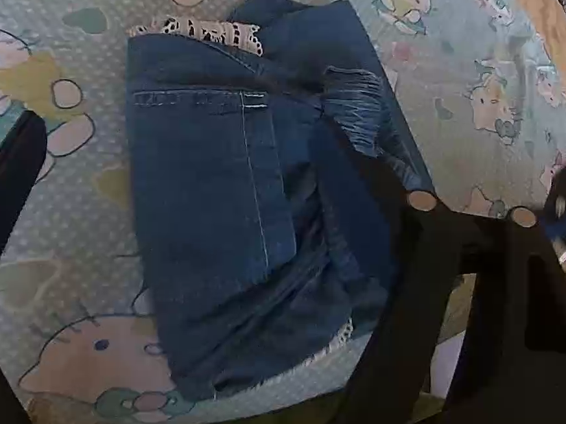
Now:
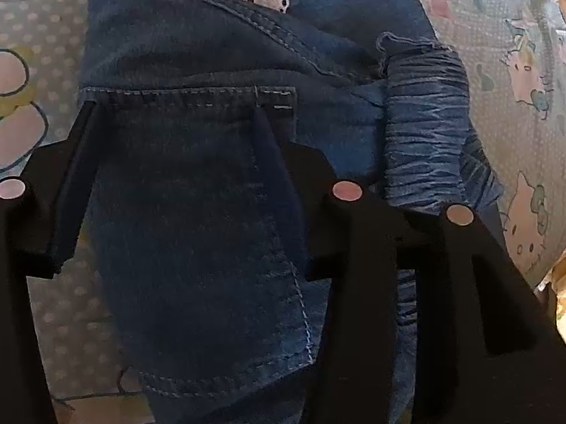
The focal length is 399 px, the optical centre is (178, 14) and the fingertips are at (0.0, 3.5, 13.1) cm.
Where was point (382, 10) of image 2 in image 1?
[336, 54]
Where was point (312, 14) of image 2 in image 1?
[280, 57]
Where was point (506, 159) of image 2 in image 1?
[458, 174]
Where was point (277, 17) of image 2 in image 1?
[253, 57]
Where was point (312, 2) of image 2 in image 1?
[279, 50]
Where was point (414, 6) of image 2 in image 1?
[366, 51]
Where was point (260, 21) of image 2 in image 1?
[241, 58]
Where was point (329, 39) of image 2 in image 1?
[288, 75]
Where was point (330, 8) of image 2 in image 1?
[294, 53]
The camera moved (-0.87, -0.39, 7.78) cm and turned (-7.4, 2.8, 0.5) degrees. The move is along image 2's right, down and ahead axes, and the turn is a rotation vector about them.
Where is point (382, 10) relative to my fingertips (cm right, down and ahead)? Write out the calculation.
Match in image 1: (336, 54)
Lens distortion: too large to triangulate
Estimated depth ≈ 18.8 cm
Right of the camera ≈ 10.6 cm
Down from the camera ≈ -0.2 cm
Offset = (right, down, depth) - fingertips = (10.6, -0.2, 18.8) - (0.0, 3.5, 13.1) = (10.6, -3.7, 5.7) cm
Between the fingers? no
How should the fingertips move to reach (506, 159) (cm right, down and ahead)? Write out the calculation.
Match in image 1: (458, 174)
Lens distortion: too large to triangulate
Estimated depth ≈ 18.9 cm
Right of the camera ≈ 22.4 cm
Down from the camera ≈ 9.9 cm
Offset = (right, down, depth) - fingertips = (22.4, 9.9, 18.9) - (0.0, 3.5, 13.1) = (22.4, 6.4, 5.8) cm
Between the fingers? no
